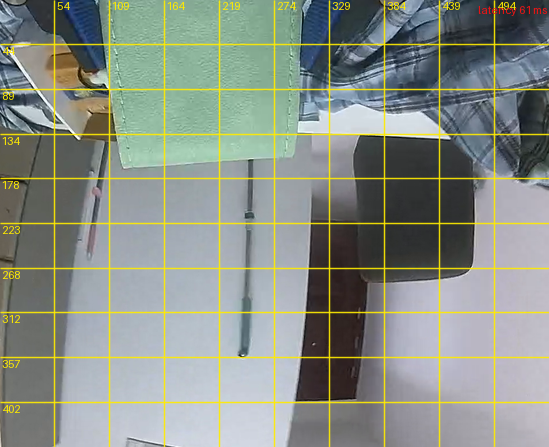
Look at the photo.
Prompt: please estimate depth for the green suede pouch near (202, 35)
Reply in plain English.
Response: The distance from the camera to the green suede pouch near (202, 35) is 10 cm.

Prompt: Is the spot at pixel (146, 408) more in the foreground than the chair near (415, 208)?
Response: no

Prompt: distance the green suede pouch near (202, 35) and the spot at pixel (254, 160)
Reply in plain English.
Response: The distance of the green suede pouch near (202, 35) from the spot at pixel (254, 160) is about 140 cm.

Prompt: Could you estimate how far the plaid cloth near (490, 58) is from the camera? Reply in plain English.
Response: From the viewpoint of this photo, the plaid cloth near (490, 58) is 20 cm away.

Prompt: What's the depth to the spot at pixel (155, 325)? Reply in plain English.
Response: The spot at pixel (155, 325) has a depth from the camera of 132 cm.

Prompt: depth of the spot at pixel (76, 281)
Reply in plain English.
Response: The spot at pixel (76, 281) appears at a camera distance of 131 cm.

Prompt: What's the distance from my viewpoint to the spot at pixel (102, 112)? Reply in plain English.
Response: Along the camera's viewing axis, the spot at pixel (102, 112) is 40 cm out.

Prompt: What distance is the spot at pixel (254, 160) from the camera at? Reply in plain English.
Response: The camera's distance to the spot at pixel (254, 160) comes out to 148 cm.

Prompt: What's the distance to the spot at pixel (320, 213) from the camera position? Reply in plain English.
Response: Relative to the camera, the spot at pixel (320, 213) sits at a depth of 412 cm.

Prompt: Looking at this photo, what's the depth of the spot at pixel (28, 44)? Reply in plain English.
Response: The camera is separated from the spot at pixel (28, 44) by 21 cm.

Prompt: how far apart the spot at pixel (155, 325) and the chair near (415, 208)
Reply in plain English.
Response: Going straight from the spot at pixel (155, 325) to the chair near (415, 208) covers 103 cm.

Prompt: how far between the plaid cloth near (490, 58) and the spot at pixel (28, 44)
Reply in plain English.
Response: The straight-line distance between the plaid cloth near (490, 58) and the spot at pixel (28, 44) is 37 cm.

